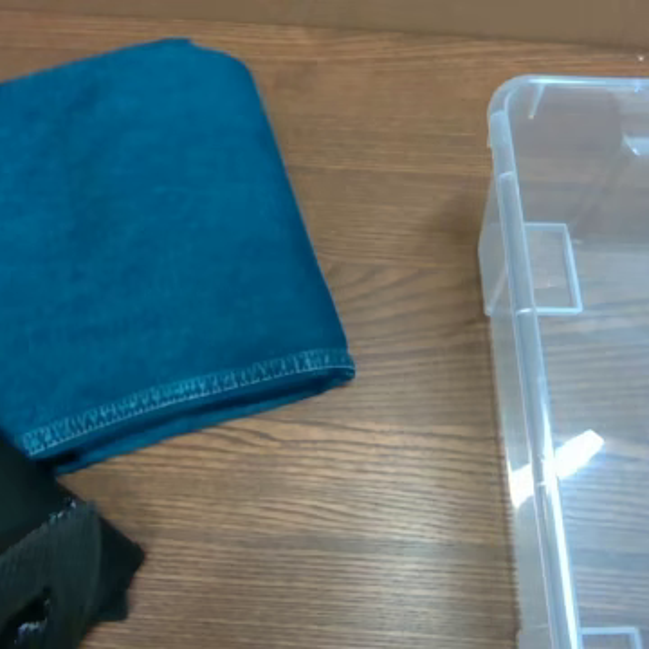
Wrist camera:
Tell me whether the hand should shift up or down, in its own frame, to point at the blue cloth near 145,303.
down
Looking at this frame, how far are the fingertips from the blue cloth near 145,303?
~0.300m
